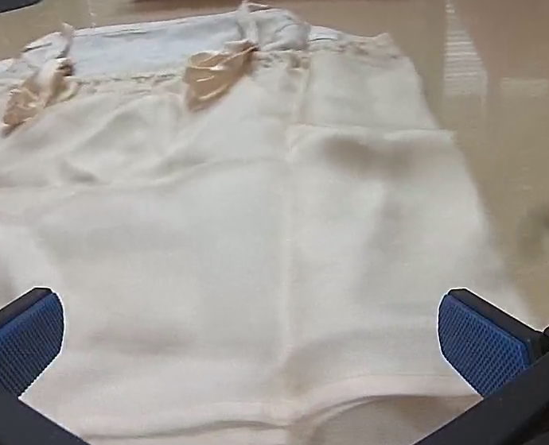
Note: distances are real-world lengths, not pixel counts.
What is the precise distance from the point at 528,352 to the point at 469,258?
0.437 feet

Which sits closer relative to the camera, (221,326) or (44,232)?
(221,326)

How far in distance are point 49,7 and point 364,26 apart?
0.340 metres

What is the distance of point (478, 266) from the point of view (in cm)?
21.8

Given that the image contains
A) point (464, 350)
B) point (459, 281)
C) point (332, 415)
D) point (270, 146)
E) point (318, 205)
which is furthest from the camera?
point (270, 146)

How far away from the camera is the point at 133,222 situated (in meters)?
0.268

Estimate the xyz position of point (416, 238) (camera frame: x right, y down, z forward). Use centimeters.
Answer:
(5.6, 0.7, 23.2)

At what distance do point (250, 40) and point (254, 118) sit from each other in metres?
0.108

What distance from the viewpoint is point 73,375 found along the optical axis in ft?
0.687

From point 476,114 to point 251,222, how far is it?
0.152m

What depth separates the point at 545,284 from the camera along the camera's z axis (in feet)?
0.723

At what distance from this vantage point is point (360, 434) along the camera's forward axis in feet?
0.590

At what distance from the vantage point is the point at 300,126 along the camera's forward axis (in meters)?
0.306

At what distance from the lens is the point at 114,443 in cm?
18.4

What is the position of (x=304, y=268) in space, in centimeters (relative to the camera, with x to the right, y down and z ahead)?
(1.2, 1.8, 23.1)

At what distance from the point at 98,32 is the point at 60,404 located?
1.151 feet

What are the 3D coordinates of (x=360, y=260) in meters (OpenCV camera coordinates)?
(0.033, 0.015, 0.227)

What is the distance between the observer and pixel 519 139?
0.971 ft

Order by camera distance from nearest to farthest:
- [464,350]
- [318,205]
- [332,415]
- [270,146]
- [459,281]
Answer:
1. [464,350]
2. [332,415]
3. [459,281]
4. [318,205]
5. [270,146]

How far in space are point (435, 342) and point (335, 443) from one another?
4.6cm

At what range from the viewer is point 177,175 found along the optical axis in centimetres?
29.2

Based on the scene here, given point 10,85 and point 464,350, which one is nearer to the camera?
point 464,350

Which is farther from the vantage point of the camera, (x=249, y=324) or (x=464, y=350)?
(x=249, y=324)
